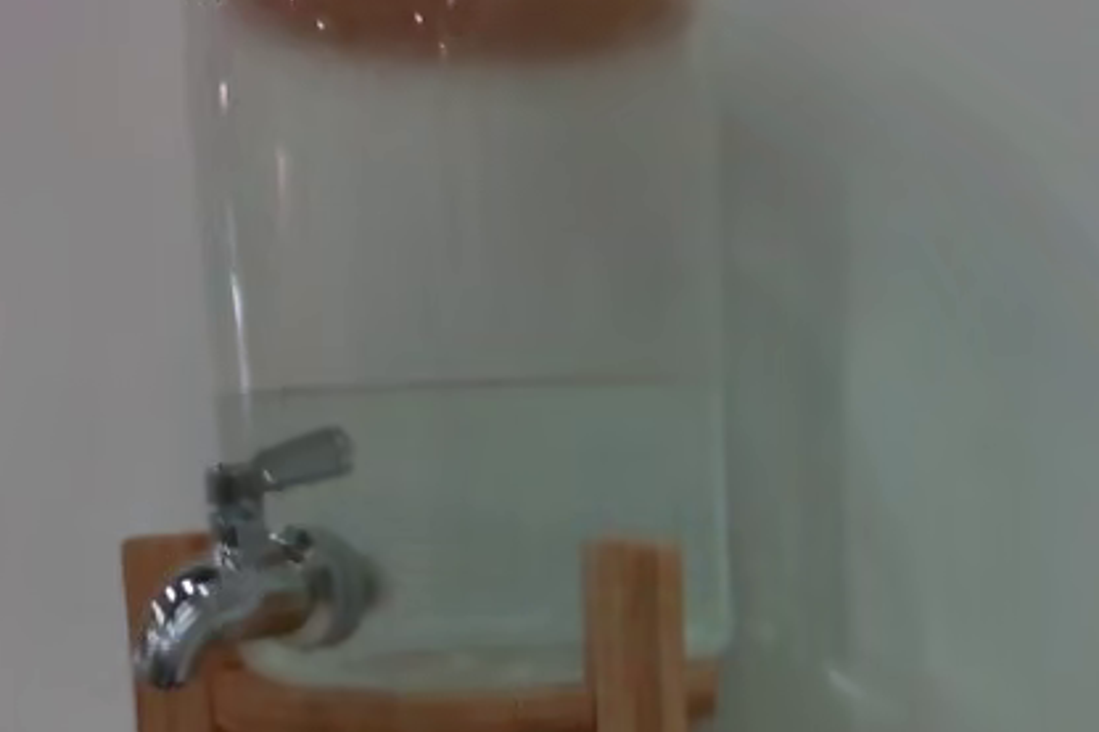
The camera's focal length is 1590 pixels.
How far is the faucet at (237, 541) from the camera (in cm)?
40.4
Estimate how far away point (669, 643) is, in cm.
40.3
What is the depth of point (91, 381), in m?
0.72
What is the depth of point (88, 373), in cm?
72.0
